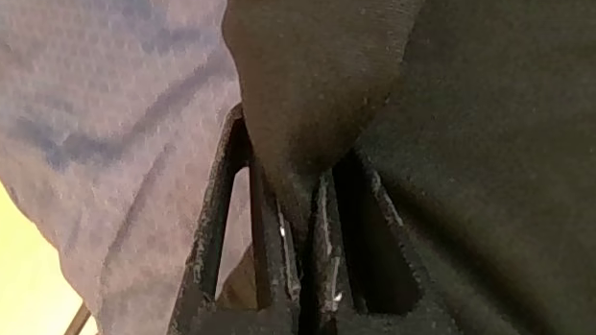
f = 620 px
(1) If I'm looking through this camera, how far away is the spot at pixel (106, 50)? Roughly is fine.
Solution: I'd estimate 11 in.
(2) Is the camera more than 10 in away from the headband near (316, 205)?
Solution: I can't see the headband here.
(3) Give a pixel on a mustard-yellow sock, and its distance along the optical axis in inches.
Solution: No mustard-yellow sock in view, so I can't say.
(4) At which pixel can you see a black shirt, and how far away, in inches?
Solution: (578, 85), 7 in
